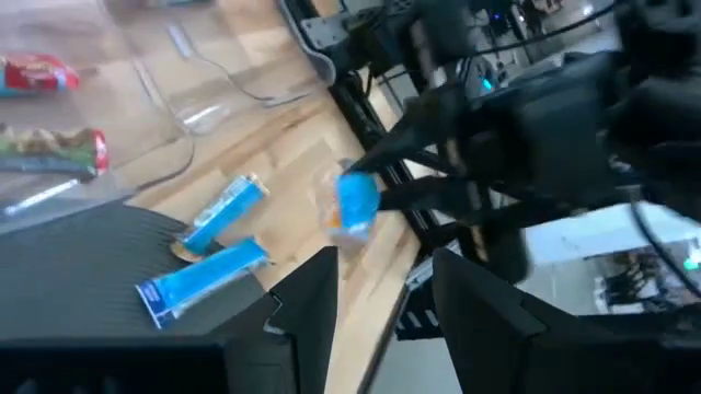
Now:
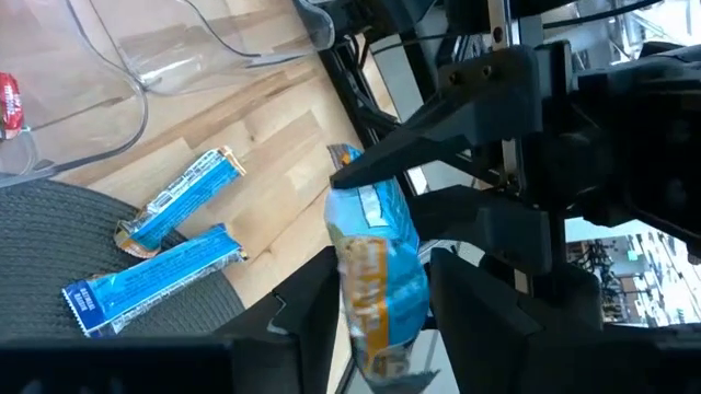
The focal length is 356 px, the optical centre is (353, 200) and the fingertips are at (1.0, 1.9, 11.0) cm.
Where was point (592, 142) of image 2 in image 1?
[485, 141]
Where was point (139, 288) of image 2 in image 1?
[191, 285]
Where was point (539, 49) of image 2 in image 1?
[449, 87]
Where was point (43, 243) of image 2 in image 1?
[120, 252]
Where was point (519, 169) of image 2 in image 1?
[459, 160]
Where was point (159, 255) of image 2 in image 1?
[204, 260]
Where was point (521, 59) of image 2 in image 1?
[436, 95]
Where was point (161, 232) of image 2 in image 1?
[204, 242]
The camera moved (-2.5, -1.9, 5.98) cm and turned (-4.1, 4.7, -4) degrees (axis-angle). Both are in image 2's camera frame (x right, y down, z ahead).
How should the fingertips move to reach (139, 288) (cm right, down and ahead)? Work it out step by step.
Match in image 1: (191, 285)
Lens distortion: small
Without the rotation = (191, 285) rotated by (4.1, -4.7, 4) degrees = (152, 249)
Disparity in y = 249 - 288 = -39 px
Pixels from centre = 249 - 200 = 49 px
Depth = (focal length * move down - pixels from centre * move ahead) / disparity = (356 * (-1.9) - 49 * 5.98) / (-39) = (-676.4 - 293.02) / (-39) = -969.42 / (-39) = 24.9 cm
Right of the camera: about -15.2 cm
Down from the camera: about 6.2 cm
Offset = (right, down, depth) - fingertips = (-15.2, 6.2, 24.9) - (1.0, 1.9, 11.0) = (-16.2, 4.3, 13.9) cm
Between the fingers? no
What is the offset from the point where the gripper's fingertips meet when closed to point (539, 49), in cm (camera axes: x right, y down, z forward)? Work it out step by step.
Match in image 1: (449, 87)
Lens distortion: small
Without the rotation = (449, 87) rotated by (4.1, -4.7, 4) degrees = (429, 67)
Disparity in x = 429 - 539 = -110 px
Pixels from centre = 429 - 353 = 76 px
Depth = (focal length * move right - pixels from centre * move ahead) / disparity = (356 * (-2.5) - 76 * 5.98) / (-110) = (-890 - 454.48) / (-110) = -1344.48 / (-110) = 12.2 cm
Right of the camera = (x - centre x) * depth / focal length = (539 - 353) * 12.2 / 356 = 6.4 cm
Down from the camera = (y - centre y) * depth / focal length = (49 - 200) * 12.2 / 356 = -5.2 cm
Offset = (right, down, depth) - fingertips = (6.4, -5.2, 12.2) - (1.0, 1.9, 11.0) = (5.4, -7.1, 1.2) cm
Between the fingers? no
